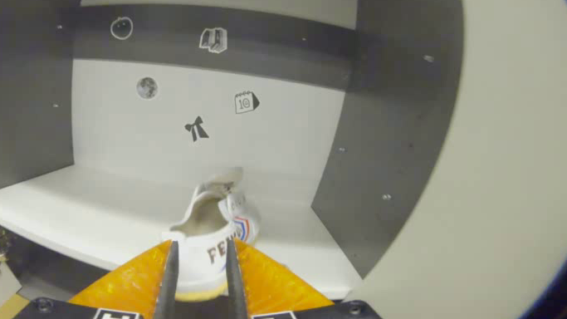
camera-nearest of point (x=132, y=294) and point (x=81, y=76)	point (x=132, y=294)
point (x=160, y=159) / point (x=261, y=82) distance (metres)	0.247
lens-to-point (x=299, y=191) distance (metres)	0.505
